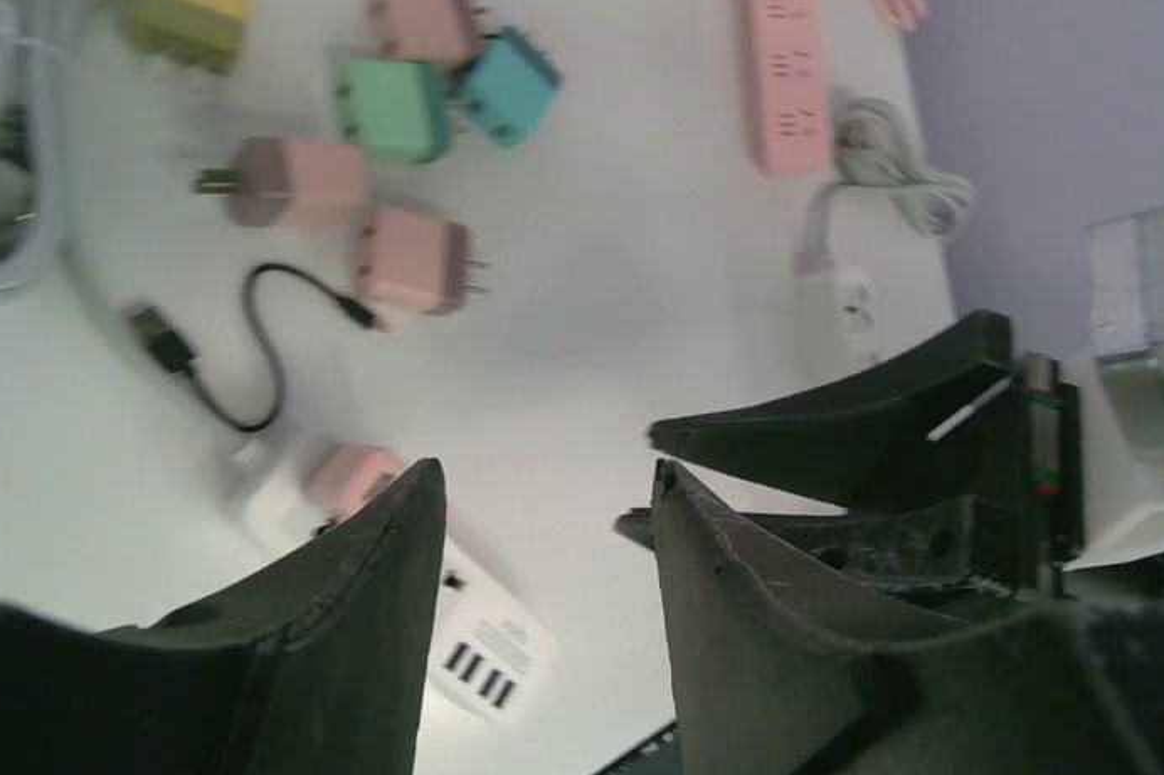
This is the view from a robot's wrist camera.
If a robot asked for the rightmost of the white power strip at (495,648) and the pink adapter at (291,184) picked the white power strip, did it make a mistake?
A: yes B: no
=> B
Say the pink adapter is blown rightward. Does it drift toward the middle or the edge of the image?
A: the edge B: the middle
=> B
